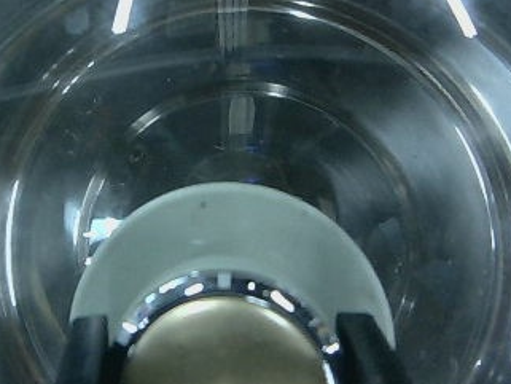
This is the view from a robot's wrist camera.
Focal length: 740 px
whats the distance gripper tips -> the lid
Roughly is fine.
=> 12 cm.
